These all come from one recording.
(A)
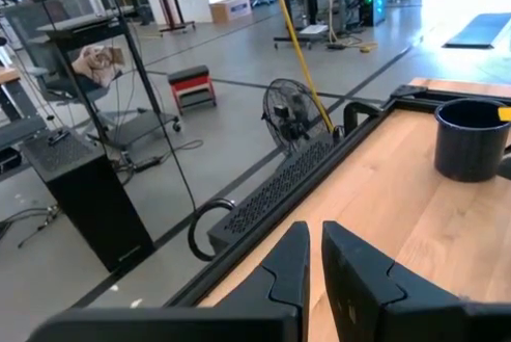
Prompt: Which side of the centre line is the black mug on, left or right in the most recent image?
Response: right

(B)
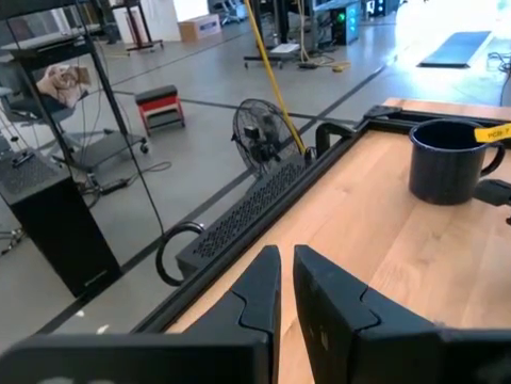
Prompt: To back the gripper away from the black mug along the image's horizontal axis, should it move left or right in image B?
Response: left

